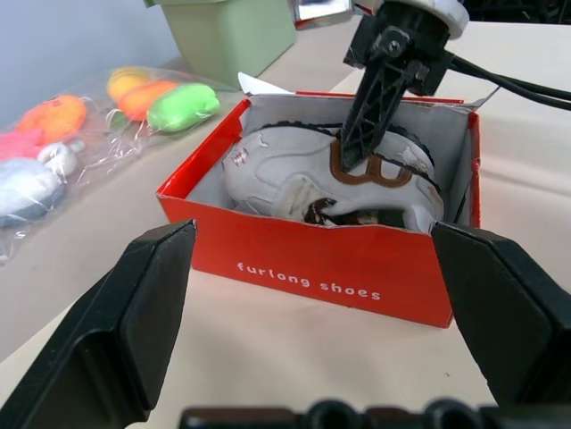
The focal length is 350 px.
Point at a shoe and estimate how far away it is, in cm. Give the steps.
Pixel: (284, 173)
Edges: (223, 165), (433, 182)
Apparent span = sqrt((433 - 223)^2 + (182 - 165)^2) = 211 px
Physical span ≈ 14.9 cm
Distance = focal length * physical span / apparent span = 350 * 14.9 / 211 = 24.7 cm
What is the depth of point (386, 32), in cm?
19.3
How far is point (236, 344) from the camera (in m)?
0.228
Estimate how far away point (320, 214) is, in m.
0.225
